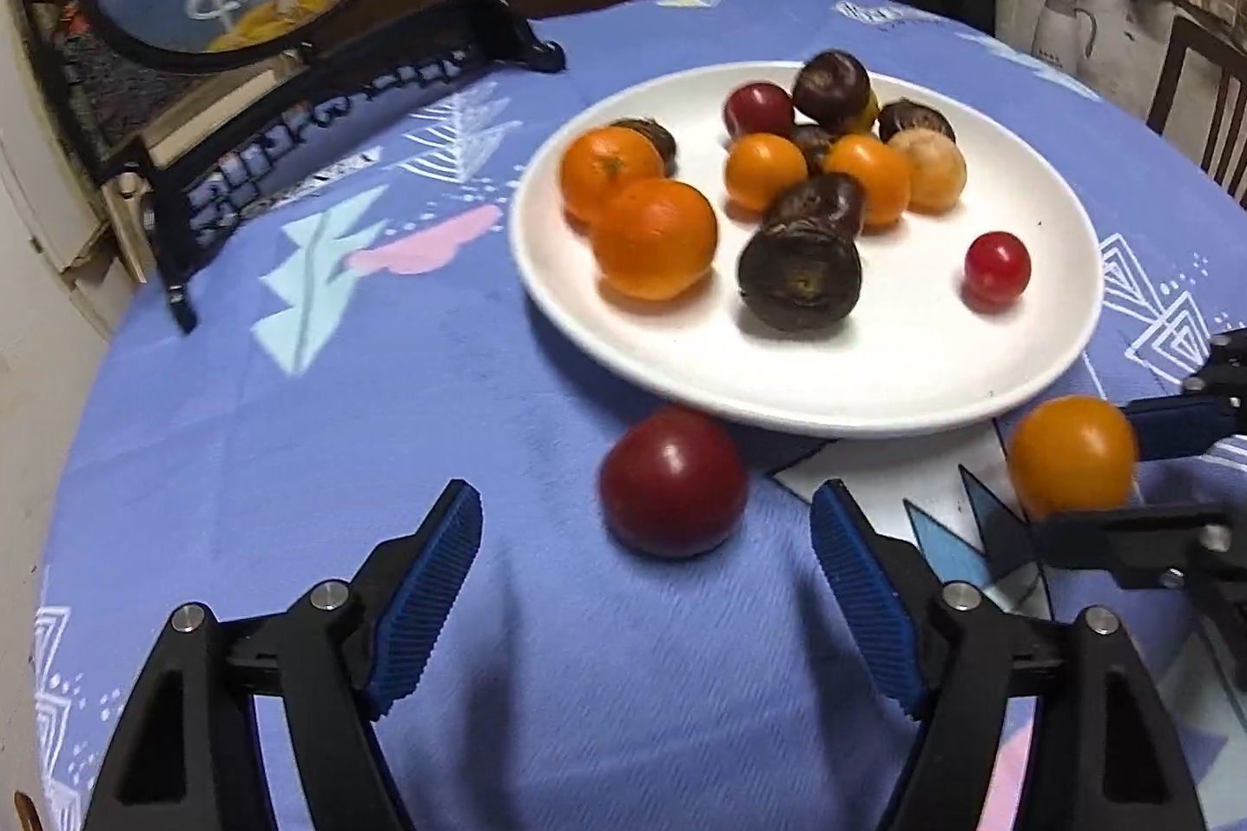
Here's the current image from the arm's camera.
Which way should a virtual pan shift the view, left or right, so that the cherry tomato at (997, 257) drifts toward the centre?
right

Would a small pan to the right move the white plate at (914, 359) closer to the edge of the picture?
no

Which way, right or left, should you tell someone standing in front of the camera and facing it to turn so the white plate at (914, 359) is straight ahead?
left

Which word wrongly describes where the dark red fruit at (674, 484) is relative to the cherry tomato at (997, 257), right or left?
right

